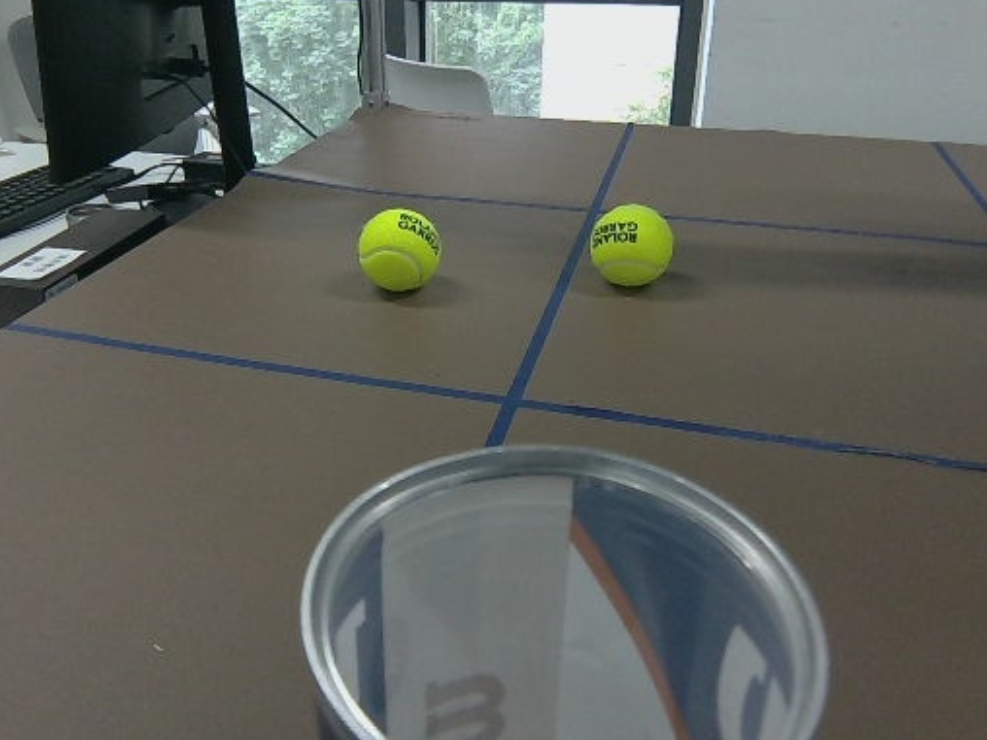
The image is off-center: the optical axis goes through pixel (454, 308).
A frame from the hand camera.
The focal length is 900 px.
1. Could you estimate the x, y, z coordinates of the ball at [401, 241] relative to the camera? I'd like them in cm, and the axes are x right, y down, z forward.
(-4.3, -5.4, 72.4)
